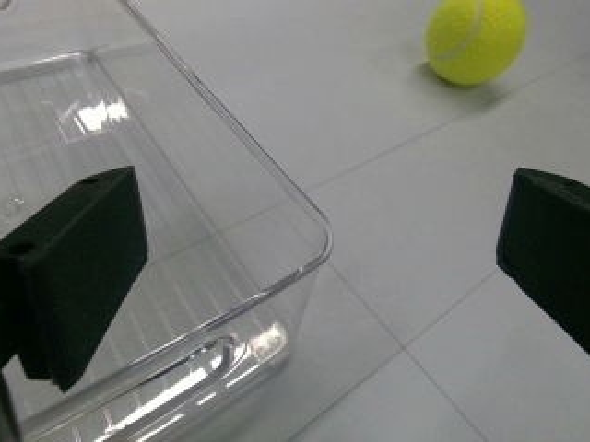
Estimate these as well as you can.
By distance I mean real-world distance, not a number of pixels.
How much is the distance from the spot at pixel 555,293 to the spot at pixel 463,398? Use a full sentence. The 3D distance between the spot at pixel 555,293 and the spot at pixel 463,398 comes to 9.7 cm.
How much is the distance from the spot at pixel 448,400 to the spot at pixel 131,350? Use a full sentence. The 3D distance between the spot at pixel 448,400 and the spot at pixel 131,350 comes to 12.4 cm.
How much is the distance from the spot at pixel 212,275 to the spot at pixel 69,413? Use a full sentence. The 3D distance between the spot at pixel 212,275 and the spot at pixel 69,413 comes to 10.9 cm.
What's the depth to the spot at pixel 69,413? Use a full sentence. In camera coordinates, the spot at pixel 69,413 has a depth of 6.7 cm.
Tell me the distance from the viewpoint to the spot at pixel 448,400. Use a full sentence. From the lens, the spot at pixel 448,400 is about 15.5 cm away.
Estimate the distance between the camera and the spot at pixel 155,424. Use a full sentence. From the viewpoint of this photo, the spot at pixel 155,424 is 13.6 cm away.
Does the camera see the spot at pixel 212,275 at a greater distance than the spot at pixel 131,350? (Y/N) Y
